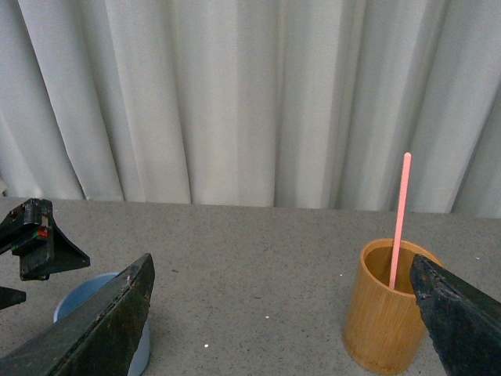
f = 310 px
Projected onto the approach axis, the distance from the fingertips to the round bamboo holder at pixel (383,333) comes to 4.8 inches.
The lateral move that lines the hand up with the round bamboo holder at pixel (383,333) is 5.0 inches right.
For the arm to point straight at the round bamboo holder at pixel (383,333), its up/down shift in the gripper's own frame is 8.3 inches down.
